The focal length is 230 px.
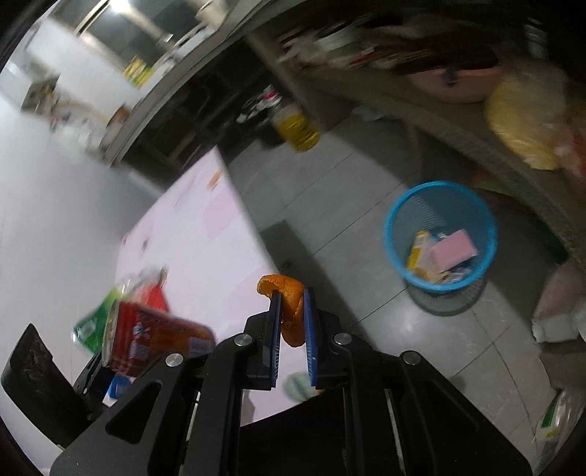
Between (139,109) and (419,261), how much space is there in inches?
54.72

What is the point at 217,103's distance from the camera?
1.235m

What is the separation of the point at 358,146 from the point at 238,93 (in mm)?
902

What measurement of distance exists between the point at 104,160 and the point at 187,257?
1157 millimetres

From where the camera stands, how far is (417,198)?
481 mm

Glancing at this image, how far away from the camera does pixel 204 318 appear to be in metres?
0.267

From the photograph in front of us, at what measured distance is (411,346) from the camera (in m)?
0.505

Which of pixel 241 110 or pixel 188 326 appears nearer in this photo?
pixel 188 326

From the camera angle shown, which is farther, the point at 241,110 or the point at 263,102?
the point at 241,110

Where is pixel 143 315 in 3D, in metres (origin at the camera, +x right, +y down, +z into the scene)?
(-0.111, 0.055, 0.138)

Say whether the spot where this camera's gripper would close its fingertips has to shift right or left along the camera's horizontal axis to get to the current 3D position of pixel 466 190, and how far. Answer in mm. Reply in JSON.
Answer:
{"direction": "right", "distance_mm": 388}

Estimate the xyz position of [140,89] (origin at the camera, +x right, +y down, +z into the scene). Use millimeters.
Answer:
(-1110, -1128, 1106)

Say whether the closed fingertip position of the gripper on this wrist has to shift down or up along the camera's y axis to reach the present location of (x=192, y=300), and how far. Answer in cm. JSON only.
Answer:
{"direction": "down", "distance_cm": 4.9}

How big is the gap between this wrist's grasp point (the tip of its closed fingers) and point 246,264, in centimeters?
14.9

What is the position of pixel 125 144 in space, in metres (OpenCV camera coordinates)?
(-0.934, -0.555, 0.937)

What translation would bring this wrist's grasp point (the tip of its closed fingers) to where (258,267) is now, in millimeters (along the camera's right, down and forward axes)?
(-38, -7, 126)

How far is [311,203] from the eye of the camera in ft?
3.099

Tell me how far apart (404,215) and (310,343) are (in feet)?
1.711

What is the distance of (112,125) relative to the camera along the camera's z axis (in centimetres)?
84.8

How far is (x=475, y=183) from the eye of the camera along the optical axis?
451 millimetres

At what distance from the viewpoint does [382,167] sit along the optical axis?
814 millimetres

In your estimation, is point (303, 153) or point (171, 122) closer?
point (303, 153)

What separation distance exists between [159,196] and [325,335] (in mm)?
1474

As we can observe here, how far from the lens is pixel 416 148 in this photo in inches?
21.15

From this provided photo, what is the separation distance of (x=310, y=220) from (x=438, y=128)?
2.019ft

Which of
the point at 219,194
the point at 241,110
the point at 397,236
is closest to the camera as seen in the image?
the point at 219,194

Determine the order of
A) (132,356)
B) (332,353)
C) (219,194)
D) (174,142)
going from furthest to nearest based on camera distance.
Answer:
(174,142) > (219,194) > (132,356) > (332,353)
